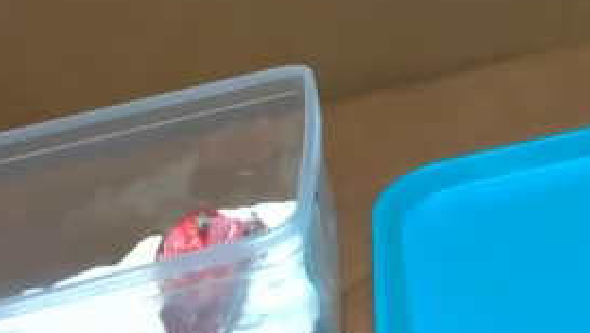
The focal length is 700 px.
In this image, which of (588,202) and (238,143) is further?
(238,143)

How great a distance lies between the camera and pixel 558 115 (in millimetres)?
492

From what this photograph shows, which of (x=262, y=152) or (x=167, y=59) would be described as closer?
(x=262, y=152)

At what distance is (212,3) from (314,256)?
36.2 centimetres

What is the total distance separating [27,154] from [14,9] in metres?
0.216

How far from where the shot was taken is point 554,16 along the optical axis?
58.3 cm

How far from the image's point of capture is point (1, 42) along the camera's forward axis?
64.3 centimetres

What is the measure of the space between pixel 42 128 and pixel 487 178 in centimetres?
27.4

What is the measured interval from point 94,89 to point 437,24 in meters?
0.305

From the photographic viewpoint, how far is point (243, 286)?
0.293 m

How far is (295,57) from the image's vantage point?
2.051 feet

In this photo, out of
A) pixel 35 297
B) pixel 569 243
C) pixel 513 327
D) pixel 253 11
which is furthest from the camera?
pixel 253 11

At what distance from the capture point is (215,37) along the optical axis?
0.622 m

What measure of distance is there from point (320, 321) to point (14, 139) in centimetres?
24.2

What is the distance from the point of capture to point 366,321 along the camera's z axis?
370mm

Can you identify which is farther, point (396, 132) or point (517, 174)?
point (396, 132)

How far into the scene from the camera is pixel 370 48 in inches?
24.15

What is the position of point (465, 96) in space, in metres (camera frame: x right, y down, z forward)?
(0.141, -0.058, 0.566)

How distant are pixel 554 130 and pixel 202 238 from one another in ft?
0.818

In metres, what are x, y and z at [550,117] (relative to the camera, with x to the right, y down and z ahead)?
(0.187, -0.036, 0.493)

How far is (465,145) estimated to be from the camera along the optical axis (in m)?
0.494

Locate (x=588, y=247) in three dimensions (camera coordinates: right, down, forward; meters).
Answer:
(0.157, 0.044, 0.356)

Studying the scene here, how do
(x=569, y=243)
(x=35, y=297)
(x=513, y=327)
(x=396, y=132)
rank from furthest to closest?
(x=396, y=132) → (x=569, y=243) → (x=513, y=327) → (x=35, y=297)
